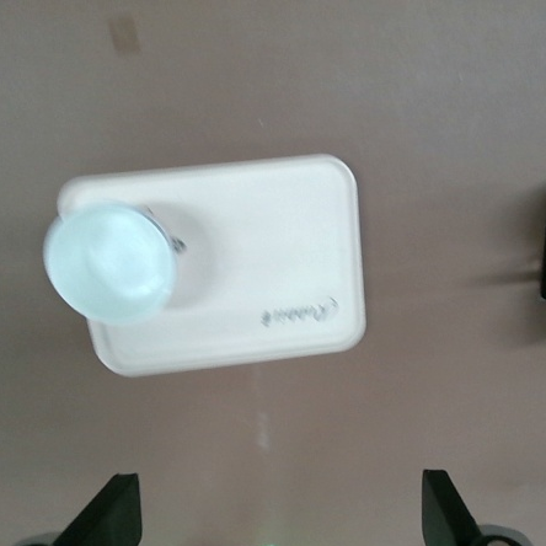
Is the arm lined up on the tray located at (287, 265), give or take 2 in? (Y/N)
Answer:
N.
